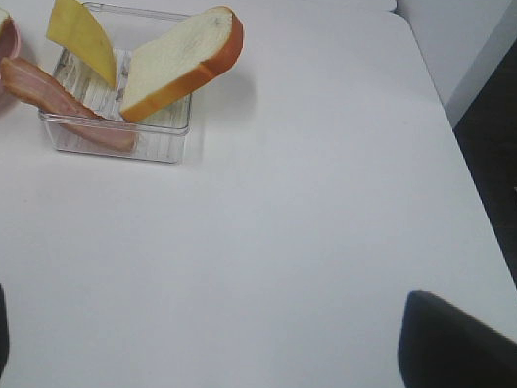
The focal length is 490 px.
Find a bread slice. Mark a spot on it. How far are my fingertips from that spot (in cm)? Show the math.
Where the fingertips would meet: pixel (209, 322), depth ≈ 12.0 cm
Bread slice: pixel (201, 48), depth ≈ 44.4 cm
Forward = object depth - fingertip depth = 44.4 - 12.0 = 32.4 cm
Right of the fingertips ≈ -0.7 cm
Down from the fingertips ≈ -16.4 cm
Straight-line distance = √(forward² + right² + down²) = √(32.4² + (-0.7)² + (-16.4)²) = 36.3 cm
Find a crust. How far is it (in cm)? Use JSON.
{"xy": [224, 58], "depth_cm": 42.6}
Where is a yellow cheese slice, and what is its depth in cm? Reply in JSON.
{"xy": [74, 28], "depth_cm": 49.1}
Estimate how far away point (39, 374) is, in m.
0.330
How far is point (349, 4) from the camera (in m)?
0.665
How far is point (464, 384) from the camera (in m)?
0.097
